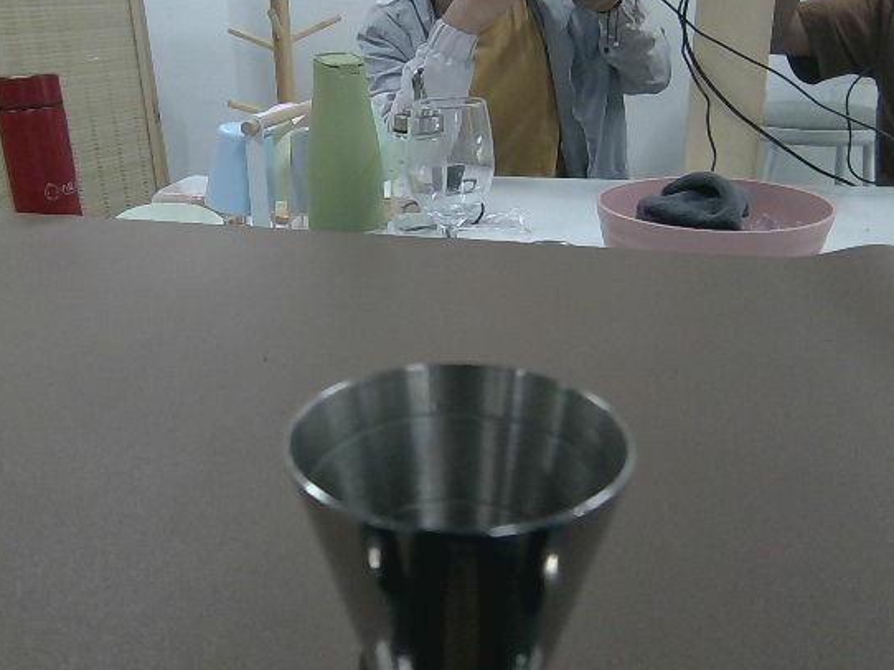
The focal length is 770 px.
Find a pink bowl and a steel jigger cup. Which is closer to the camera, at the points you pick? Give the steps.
Pink bowl: pixel (771, 233), depth ≈ 59.3 cm
Steel jigger cup: pixel (459, 484), depth ≈ 12.8 cm
Compare the depths: 12.8 < 59.3
Closer to the camera: steel jigger cup
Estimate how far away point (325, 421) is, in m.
0.118
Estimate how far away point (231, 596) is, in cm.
24.1
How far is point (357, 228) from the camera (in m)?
0.678
